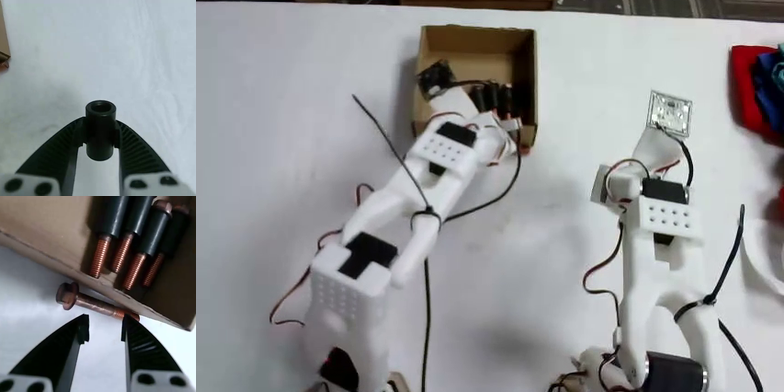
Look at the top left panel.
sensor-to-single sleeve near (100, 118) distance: 11.9 cm.
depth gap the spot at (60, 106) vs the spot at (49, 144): 8.3 cm.
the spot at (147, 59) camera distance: 18.1 cm.
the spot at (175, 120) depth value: 17.5 cm.
